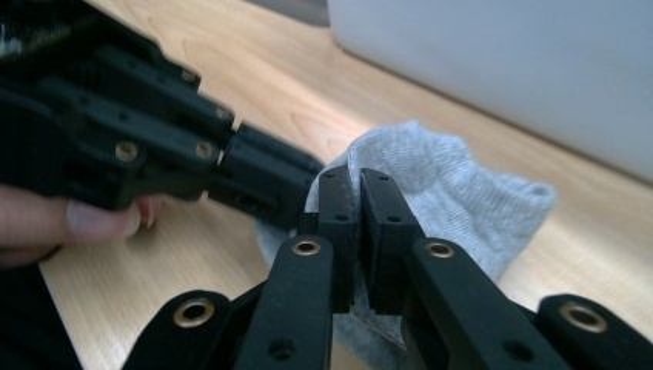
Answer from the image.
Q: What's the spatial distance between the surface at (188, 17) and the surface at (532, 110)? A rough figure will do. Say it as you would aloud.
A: Twenty-six centimetres
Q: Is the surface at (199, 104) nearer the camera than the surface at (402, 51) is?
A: Yes
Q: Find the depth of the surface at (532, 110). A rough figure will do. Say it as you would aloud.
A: Sixteen centimetres
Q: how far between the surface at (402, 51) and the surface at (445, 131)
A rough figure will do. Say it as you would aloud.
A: Five centimetres
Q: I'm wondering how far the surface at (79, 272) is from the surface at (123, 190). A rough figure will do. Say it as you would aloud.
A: Eight centimetres
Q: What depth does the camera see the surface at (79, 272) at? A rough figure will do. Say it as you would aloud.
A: Fourteen centimetres
